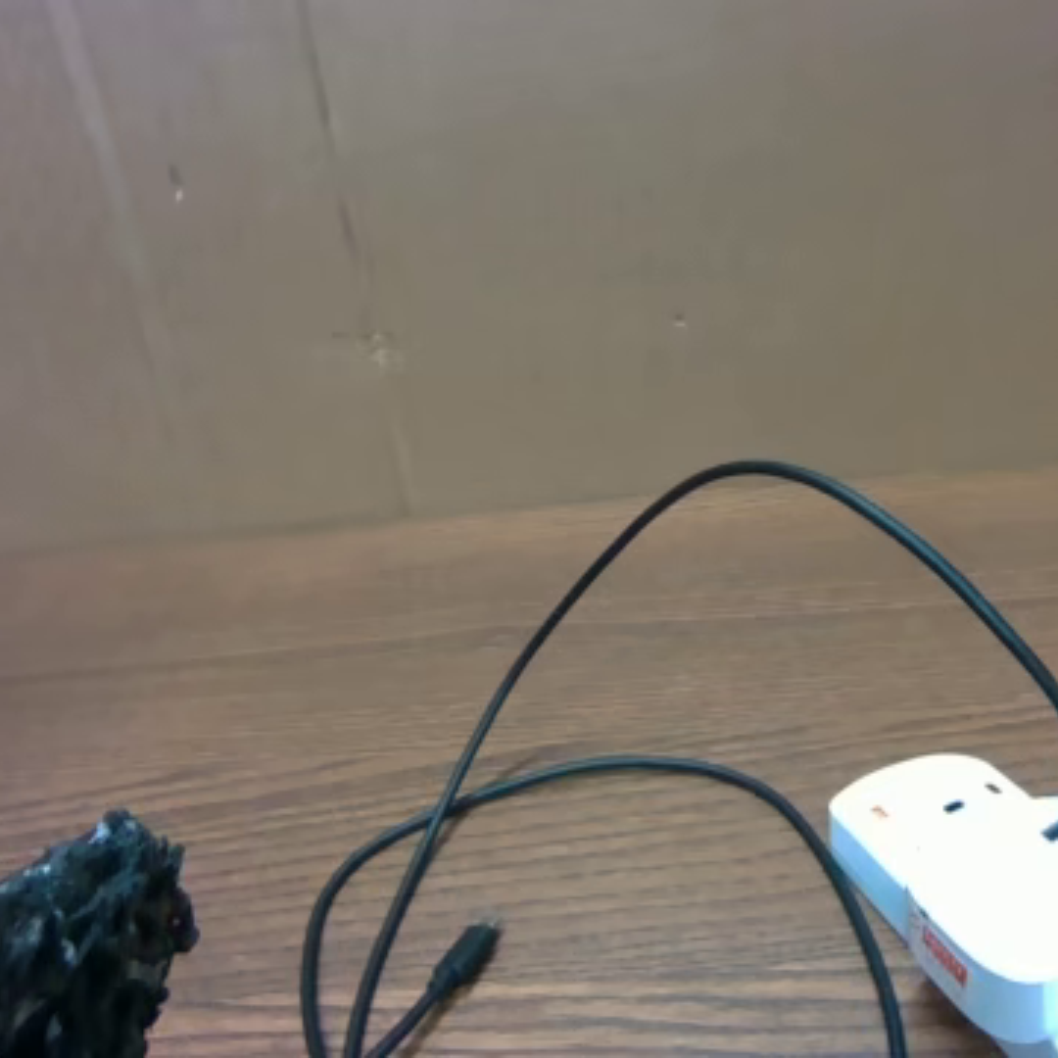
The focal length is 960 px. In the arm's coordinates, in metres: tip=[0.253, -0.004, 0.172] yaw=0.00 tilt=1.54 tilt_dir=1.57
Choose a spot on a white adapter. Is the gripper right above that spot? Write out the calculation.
White adapter: pixel (944, 839)
Where the gripper would land: below the image
Error right in the image ≈ 0.074 m
Error up in the image ≈ 0.145 m
Image right, in the arm's axes = (cos(yaw), sin(yaw)) = (cos(0.00), sin(0.00)) = (1.000, 0.000)
Image up, in the arm's axes = (-sin(yaw), cos(yaw)) = (0.000, 1.000)
Move = error right · image right + error up · image up = 0.074 · (1.000, 0.000) + 0.145 · (0.000, 1.000) = (0.074, 0.145) m
New position = tip + move = (0.253, -0.004) + (0.074, 0.145) = (0.327, 0.141) m
Distance to move = √(0.074² + 0.145²) = 0.163 m
Lined up (within 0.02 m)? 0.163 ≥ 0.02, so no
